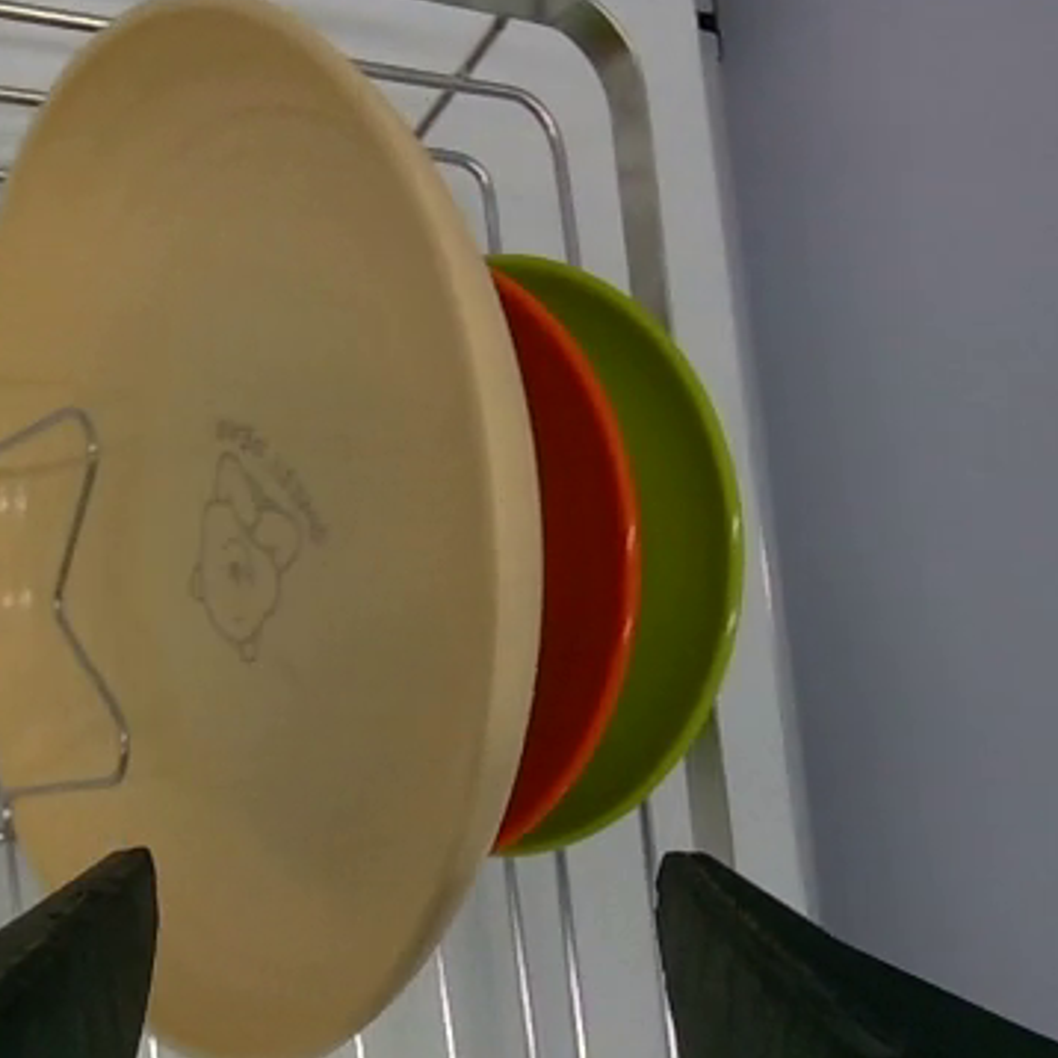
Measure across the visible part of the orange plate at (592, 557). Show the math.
Actual span ≈ 9.7 cm
Opposite edges: (567, 329), (567, 790)
Span in the image = 790 - 329 = 461 px
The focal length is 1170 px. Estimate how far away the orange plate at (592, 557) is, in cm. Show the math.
Distance = focal length * actual span / span in the image = 1170 * 9.7 / 461 = 24.6 cm
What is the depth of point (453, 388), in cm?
16.2
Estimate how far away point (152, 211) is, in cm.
23.1
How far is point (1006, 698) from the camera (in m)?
0.429
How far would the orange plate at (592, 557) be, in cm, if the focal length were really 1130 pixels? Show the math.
Distance = focal length * actual span / span in the image = 1130 * 9.7 / 461 = 23.8 cm
